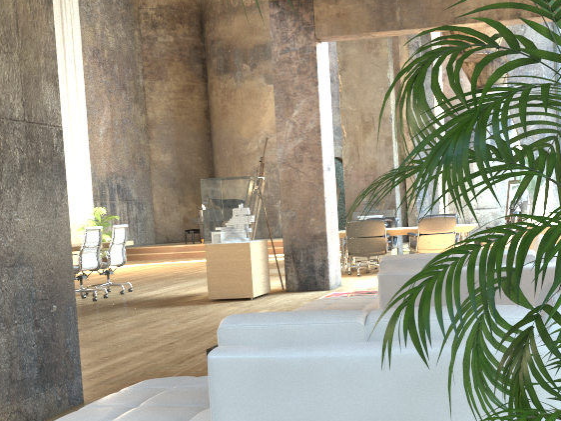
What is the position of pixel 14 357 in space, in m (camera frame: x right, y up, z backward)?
(-1.38, -0.77, -4.72)

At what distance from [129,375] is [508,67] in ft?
15.9

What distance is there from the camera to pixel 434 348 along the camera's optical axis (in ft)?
8.92

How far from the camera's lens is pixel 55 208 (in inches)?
205

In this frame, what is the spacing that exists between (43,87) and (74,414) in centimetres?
243

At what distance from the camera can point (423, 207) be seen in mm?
17437

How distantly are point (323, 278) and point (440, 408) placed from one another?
9.00m

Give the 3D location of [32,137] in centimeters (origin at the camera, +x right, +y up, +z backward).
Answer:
(-136, 39, -505)

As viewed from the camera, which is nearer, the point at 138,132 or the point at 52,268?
the point at 52,268

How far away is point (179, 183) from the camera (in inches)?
1080

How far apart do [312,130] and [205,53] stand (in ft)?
56.7

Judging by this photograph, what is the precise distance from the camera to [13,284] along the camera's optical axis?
4765 mm

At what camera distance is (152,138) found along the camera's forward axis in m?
27.2

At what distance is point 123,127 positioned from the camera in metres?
25.6

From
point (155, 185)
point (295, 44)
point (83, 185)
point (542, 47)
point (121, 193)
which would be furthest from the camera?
point (155, 185)

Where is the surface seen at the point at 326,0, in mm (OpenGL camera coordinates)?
(620, 2722, -11631)

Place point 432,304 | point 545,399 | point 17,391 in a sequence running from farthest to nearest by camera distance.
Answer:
point 432,304, point 17,391, point 545,399

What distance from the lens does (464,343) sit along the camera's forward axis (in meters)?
2.72

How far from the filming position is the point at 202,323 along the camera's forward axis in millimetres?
8924

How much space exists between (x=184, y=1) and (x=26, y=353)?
24.1 m

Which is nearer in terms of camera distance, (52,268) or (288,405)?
(288,405)

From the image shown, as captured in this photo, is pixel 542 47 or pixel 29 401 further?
pixel 542 47

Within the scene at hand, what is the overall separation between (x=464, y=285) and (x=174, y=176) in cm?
2200
